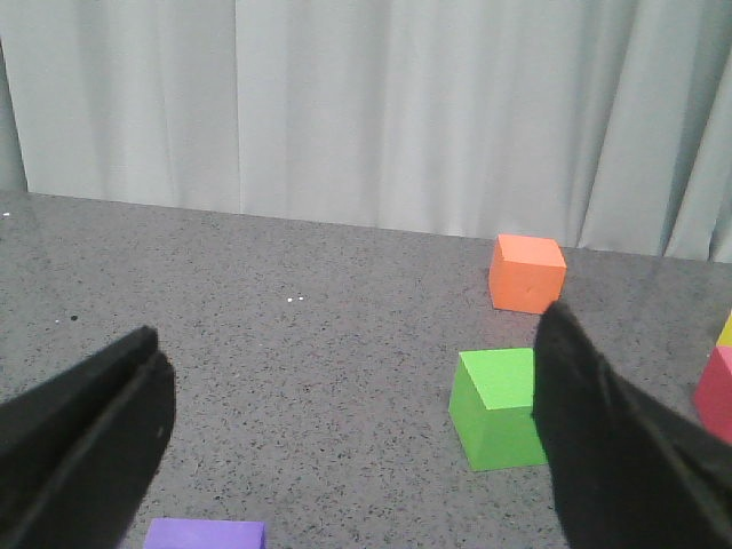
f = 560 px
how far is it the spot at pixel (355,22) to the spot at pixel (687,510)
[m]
It's about 0.626m.
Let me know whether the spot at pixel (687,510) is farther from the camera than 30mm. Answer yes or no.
Yes
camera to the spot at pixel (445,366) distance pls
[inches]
20.0in from the camera.
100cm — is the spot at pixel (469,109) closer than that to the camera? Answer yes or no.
Yes
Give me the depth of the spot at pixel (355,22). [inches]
It's about 24.5in away.
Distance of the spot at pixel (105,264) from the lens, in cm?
About 61.8cm.
